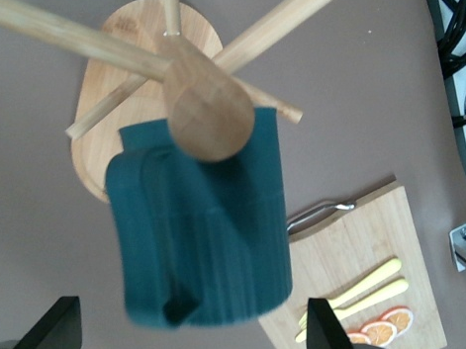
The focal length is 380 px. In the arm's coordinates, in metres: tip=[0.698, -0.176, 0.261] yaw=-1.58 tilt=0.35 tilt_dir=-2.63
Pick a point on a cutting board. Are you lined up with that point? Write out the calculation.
Cutting board: pixel (334, 252)
Going straight down, the gripper lands at: (161, 140)
Error right in the image: about 0.206 m
Error up in the image: about -0.160 m
Image right, in the arm's axes = (cos(yaw), sin(yaw)) = (cos(-1.58), sin(-1.58)) = (-0.009, -1.000)
Image up, in the arm's axes = (-sin(yaw), cos(yaw)) = (1.000, -0.009)
Move = error right * image right + error up * image up = 0.206 * (-0.009, -1.000) + (-0.160) * (1.000, -0.009) = (-0.162, -0.205) m
Target = tip + move = (0.698, -0.176) + (-0.162, -0.205) = (0.536, -0.381) m
Distance to move = sqrt((-0.162)^2 + (-0.205)^2) = 0.261 m
Lined up (within 0.02 m)? 0.261 >= 0.02, so no
